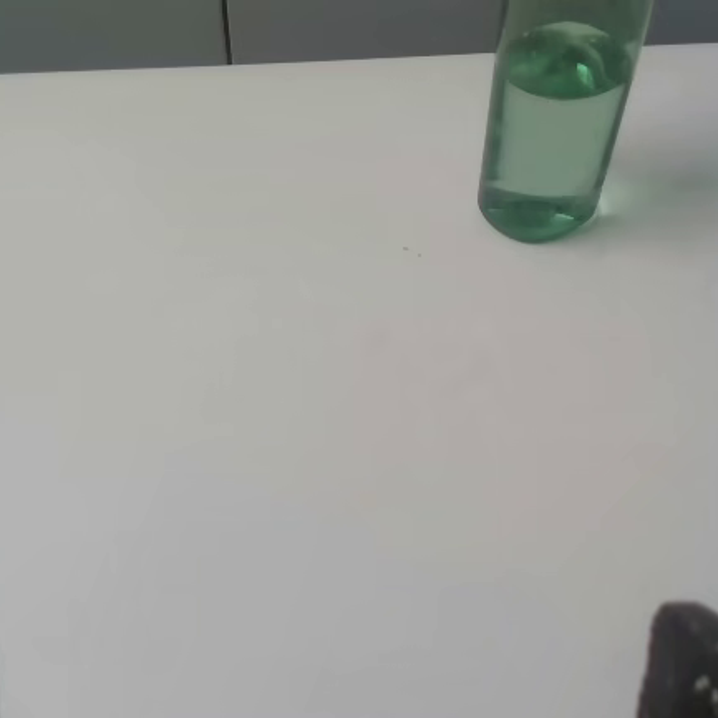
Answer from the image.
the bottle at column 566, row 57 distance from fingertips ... 36.0 cm
